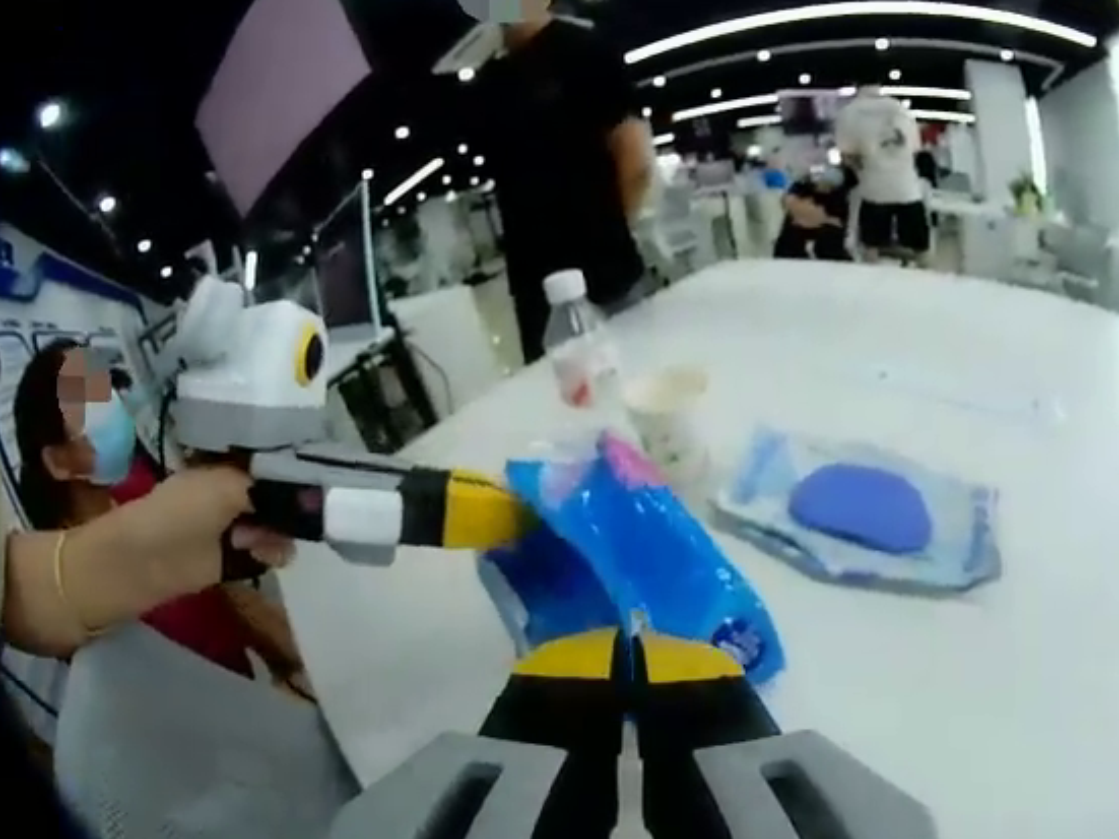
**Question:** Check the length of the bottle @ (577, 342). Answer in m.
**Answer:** I'd guess 0.12 m.

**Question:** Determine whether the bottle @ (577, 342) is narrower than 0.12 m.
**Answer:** yes

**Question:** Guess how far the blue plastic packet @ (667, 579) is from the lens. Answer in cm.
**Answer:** Approximately 15 cm.

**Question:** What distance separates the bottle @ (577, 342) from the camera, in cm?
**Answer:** Roughly 35 cm.

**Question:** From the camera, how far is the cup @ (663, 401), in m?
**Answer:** It's about 0.33 m away.

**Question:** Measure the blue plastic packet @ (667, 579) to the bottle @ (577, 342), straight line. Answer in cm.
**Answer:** approx 24 cm

